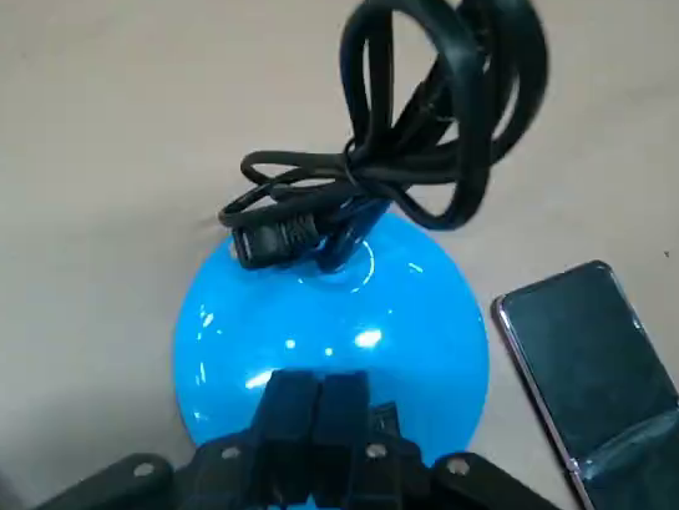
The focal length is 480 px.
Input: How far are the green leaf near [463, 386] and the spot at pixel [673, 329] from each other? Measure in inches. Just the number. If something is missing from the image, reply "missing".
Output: missing
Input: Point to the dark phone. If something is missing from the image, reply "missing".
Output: [633, 407]
